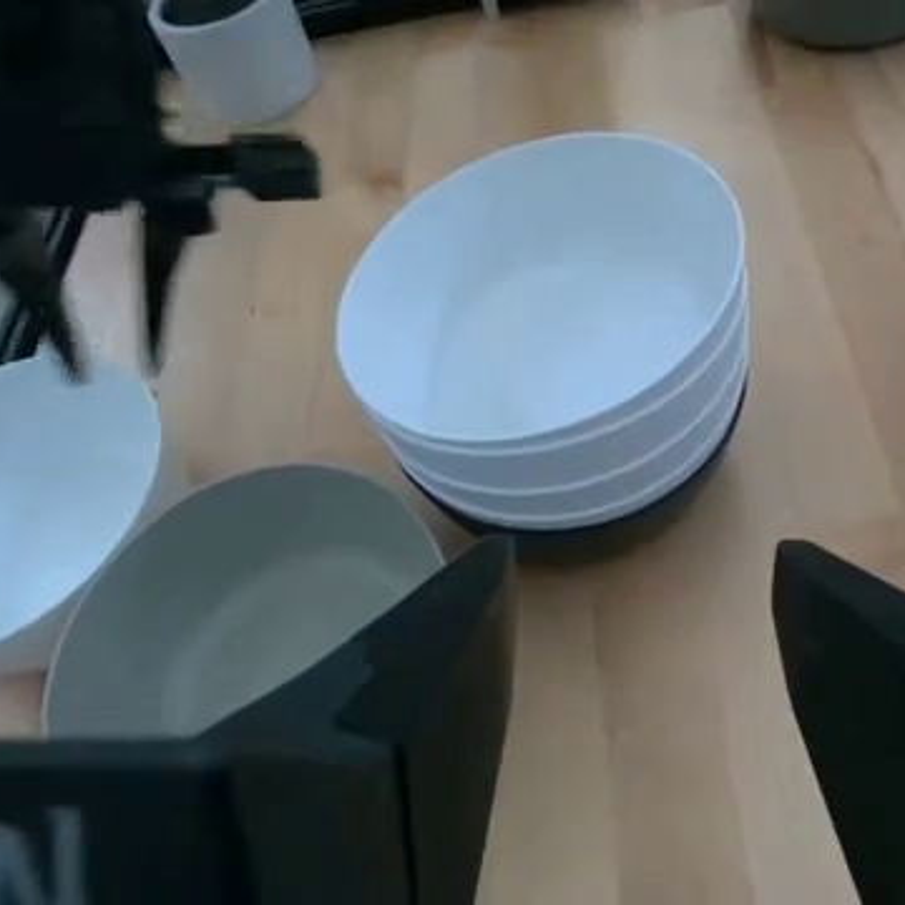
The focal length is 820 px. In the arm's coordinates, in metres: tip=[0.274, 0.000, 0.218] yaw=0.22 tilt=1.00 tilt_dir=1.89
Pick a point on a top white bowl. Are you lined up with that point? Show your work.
Top white bowl: pixel (544, 285)
Where the gripper would land if lowered straight down: (694, 879)
Gap right in the image ≈ -0.044 m
Gap up in the image ≈ 0.228 m
Image right, in the arm's axes = (cos(yaw), sin(yaw)) = (cos(0.22), sin(0.22)) = (0.976, 0.218)
Image up, in the arm's axes = (-sin(yaw), cos(yaw)) = (-0.218, 0.976)
Move = gap right × image right + gap up × image up = -0.044 × (0.976, 0.218) + 0.228 × (-0.218, 0.976) = (-0.093, 0.213) m
Goal = tip + move = (0.274, 0.000) + (-0.093, 0.213) = (0.181, 0.213) m
Length of the move = √((-0.093)² + 0.213²) = 0.232 m
Lined up (within 0.02 m)? 0.232 ≥ 0.02, so no
